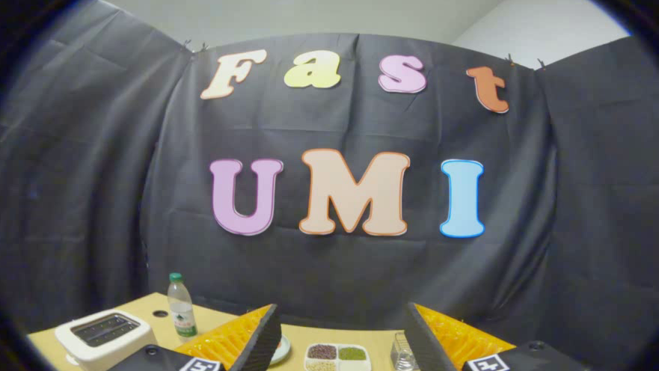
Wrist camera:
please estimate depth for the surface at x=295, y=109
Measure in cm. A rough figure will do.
83 cm
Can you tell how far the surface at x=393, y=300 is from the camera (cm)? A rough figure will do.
70 cm
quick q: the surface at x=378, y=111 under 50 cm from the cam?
no
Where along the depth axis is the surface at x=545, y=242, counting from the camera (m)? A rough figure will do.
0.60 m
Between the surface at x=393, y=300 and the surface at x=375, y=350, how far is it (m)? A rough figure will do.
0.23 m
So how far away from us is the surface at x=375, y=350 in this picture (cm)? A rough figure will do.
51 cm
